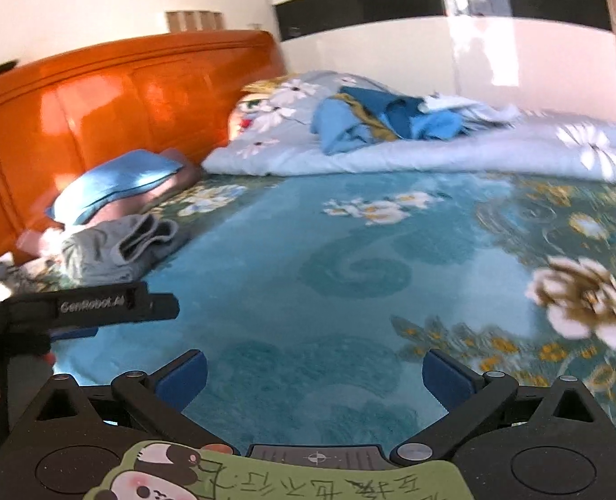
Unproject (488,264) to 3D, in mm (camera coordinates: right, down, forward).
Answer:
(223, 15, 374)

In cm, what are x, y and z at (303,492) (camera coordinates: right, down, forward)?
(-0.1, 3.7, 4.2)

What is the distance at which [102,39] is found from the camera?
0.976 meters

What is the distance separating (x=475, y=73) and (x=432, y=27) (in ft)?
1.204

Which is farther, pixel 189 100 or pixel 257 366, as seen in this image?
pixel 189 100

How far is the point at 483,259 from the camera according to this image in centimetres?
38.7

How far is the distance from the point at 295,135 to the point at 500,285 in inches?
35.01

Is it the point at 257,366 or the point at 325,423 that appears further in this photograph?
the point at 257,366

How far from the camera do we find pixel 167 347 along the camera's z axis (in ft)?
1.189

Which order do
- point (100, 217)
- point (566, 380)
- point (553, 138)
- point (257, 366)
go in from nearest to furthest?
point (566, 380)
point (257, 366)
point (553, 138)
point (100, 217)

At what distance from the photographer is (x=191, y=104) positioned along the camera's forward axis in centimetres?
123.1

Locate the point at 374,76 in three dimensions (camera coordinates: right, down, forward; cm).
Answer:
(39.3, -106.8, 183.4)

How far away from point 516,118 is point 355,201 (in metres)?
0.596

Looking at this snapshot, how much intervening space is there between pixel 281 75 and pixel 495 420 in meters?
2.064

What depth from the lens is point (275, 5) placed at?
6.040ft

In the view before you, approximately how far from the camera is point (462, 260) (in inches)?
15.59

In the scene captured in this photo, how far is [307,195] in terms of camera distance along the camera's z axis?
0.751 meters

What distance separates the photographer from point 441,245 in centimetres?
44.0

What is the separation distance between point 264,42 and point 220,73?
1.655ft

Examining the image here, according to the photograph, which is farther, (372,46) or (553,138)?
(372,46)

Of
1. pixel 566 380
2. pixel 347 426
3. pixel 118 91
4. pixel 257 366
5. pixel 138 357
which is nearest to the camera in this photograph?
pixel 566 380

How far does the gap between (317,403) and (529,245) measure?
1.154 ft

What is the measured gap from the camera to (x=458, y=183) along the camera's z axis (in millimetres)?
640
